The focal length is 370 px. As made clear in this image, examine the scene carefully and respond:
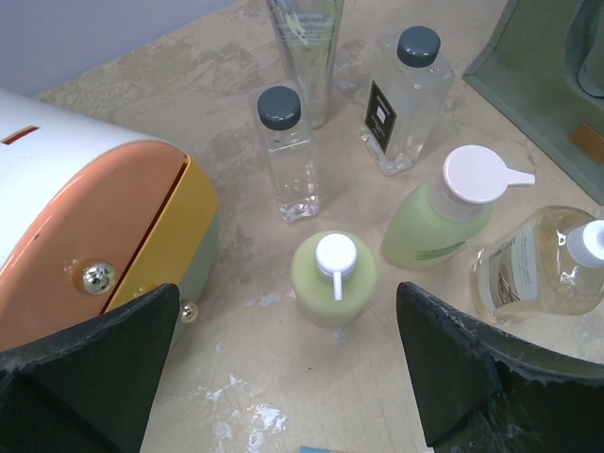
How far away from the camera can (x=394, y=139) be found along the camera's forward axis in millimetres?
399

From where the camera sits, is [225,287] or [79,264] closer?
[79,264]

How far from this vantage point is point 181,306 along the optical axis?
35.8 centimetres

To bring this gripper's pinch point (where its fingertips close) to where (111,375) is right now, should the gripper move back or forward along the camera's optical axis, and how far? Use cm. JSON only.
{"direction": "back", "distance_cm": 5.2}

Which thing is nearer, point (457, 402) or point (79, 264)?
point (457, 402)

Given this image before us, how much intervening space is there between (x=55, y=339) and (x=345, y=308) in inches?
9.50

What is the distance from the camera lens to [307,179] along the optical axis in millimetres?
365

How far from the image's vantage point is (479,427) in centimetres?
8.0

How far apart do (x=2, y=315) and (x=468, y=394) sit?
0.217 meters

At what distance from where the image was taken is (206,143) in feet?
1.634

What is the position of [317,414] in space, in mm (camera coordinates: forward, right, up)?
(382, 11, -193)

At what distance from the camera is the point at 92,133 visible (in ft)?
0.767

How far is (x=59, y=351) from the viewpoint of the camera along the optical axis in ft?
0.260

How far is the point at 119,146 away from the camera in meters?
0.227

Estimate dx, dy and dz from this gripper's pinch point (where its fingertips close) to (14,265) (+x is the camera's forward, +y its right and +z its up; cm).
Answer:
(3.7, -14.1, 0.7)

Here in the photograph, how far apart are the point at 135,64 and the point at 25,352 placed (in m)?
0.583

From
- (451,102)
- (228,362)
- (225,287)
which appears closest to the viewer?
(228,362)

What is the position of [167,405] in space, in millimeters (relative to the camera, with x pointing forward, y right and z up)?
(390, -149, -188)

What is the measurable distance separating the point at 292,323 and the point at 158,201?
0.213 metres

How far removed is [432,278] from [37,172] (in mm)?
381

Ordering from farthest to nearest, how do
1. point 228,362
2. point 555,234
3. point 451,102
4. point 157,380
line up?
1. point 451,102
2. point 228,362
3. point 555,234
4. point 157,380

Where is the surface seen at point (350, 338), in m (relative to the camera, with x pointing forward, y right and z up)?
(0.406, 0.049, -0.120)

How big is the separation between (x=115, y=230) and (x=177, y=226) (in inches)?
2.56

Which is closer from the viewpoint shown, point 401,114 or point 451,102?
point 401,114

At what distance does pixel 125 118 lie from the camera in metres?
0.518

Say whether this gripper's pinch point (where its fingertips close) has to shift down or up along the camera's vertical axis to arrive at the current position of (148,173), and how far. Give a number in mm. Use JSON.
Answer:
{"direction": "up", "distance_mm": 63}

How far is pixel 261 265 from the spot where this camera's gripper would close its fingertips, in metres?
0.294
